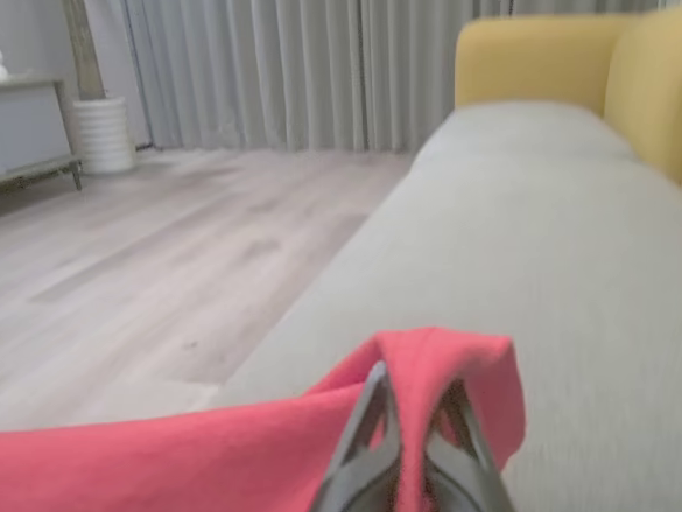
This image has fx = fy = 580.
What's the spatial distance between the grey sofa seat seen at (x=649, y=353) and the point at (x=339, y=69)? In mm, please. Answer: The segment joining the grey sofa seat seen at (x=649, y=353) and the point at (x=339, y=69) has a length of 3286 mm.
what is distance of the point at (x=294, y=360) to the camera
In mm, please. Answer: The camera is separated from the point at (x=294, y=360) by 485 mm.
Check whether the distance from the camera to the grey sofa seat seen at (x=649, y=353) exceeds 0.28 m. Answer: yes
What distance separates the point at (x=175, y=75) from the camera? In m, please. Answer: In this image, the depth of the point at (x=175, y=75) is roughly 3.800 m.
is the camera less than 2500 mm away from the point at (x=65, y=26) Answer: no
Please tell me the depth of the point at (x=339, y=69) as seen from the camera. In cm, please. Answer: In this image, the depth of the point at (x=339, y=69) is roughly 349.5 cm.
